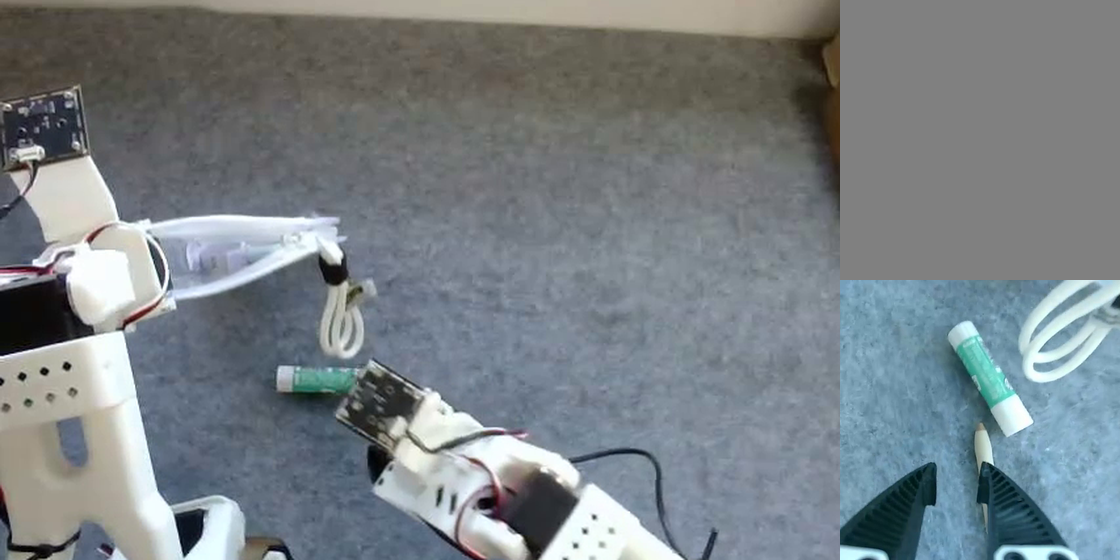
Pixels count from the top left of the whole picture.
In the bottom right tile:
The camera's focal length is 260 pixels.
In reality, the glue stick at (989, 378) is 2 centimeters wide.
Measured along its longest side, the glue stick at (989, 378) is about 8 centimeters.
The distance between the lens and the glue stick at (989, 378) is 17 centimeters.
